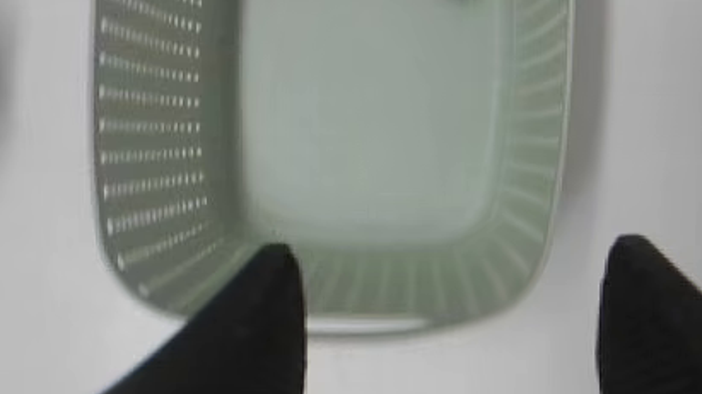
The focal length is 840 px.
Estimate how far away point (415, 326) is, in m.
0.295
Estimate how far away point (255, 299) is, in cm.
9.9
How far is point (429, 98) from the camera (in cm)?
36.2
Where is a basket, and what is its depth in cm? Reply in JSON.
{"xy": [349, 113], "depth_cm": 36.1}
